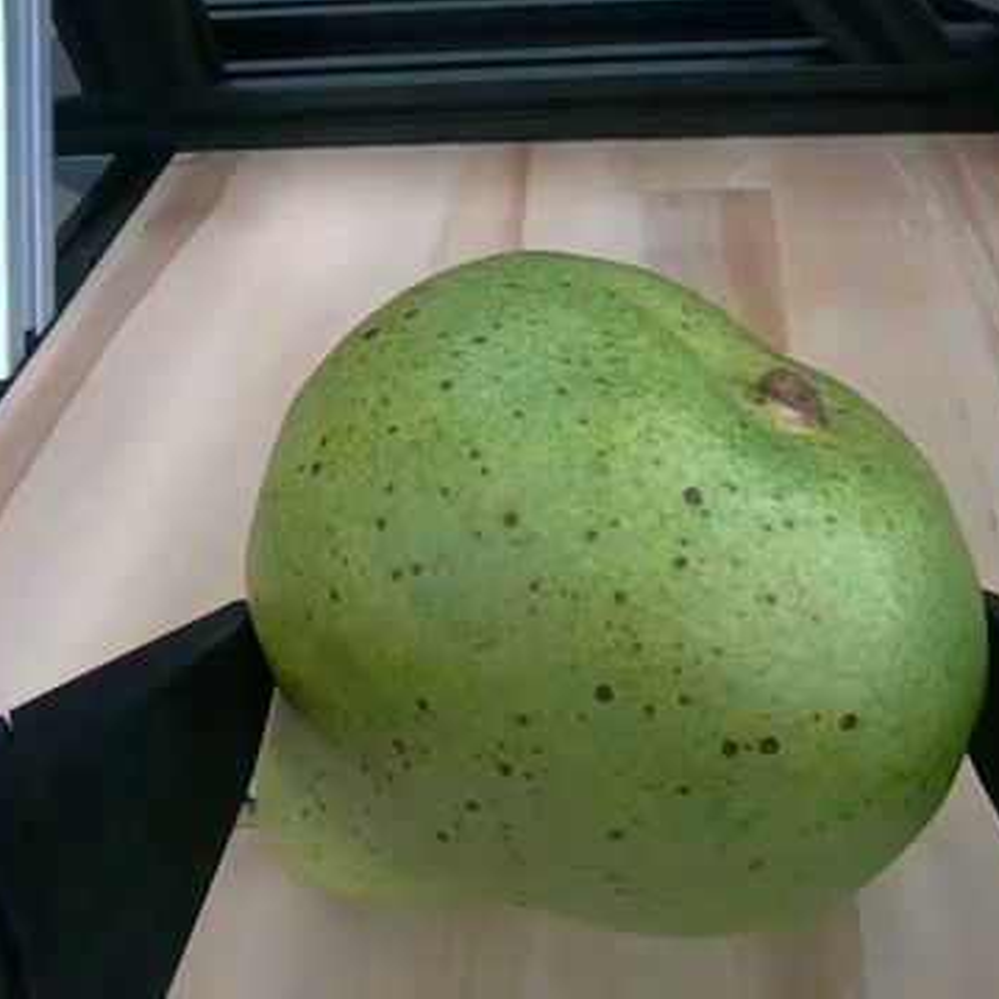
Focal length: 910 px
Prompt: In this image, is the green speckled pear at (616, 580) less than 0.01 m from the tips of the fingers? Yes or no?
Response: no

